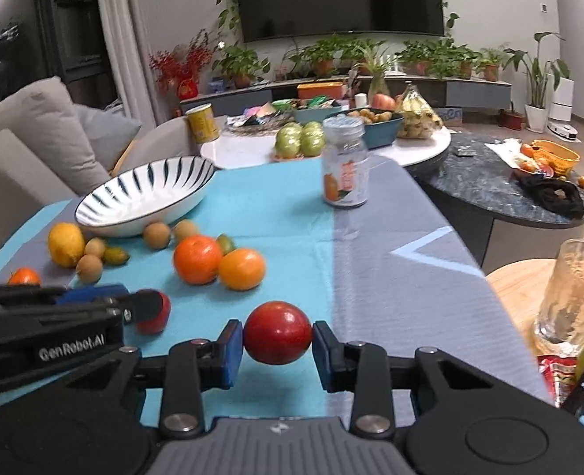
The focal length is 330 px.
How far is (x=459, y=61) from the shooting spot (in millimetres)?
2134

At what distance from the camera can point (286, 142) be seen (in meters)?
0.741

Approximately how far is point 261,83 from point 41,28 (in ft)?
5.435

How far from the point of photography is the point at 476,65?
215.3cm

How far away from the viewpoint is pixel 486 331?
180 millimetres

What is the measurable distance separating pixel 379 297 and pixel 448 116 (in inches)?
106.16

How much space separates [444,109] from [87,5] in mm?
2900

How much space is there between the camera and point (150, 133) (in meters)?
0.863

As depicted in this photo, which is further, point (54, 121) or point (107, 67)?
point (107, 67)

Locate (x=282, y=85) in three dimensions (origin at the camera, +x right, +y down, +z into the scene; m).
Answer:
(-0.062, -1.115, 2.231)

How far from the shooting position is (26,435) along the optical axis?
36 millimetres

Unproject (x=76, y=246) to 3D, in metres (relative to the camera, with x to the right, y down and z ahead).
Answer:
(-0.220, 0.007, 0.283)

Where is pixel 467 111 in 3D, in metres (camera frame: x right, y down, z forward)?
(1.547, -1.114, 2.427)

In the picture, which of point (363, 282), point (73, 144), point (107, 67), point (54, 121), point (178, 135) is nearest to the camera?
point (363, 282)

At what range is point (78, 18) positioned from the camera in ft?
5.019

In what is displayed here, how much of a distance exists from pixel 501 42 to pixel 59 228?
337.9 cm

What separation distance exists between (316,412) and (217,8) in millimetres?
2720

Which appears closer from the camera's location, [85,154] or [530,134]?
[85,154]

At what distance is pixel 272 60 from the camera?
2309 millimetres

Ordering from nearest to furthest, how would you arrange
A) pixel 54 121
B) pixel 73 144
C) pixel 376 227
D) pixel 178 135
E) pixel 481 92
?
pixel 376 227
pixel 54 121
pixel 73 144
pixel 178 135
pixel 481 92

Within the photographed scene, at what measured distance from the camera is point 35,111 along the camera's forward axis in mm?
471

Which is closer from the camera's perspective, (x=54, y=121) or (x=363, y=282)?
(x=363, y=282)

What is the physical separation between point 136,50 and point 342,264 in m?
2.493
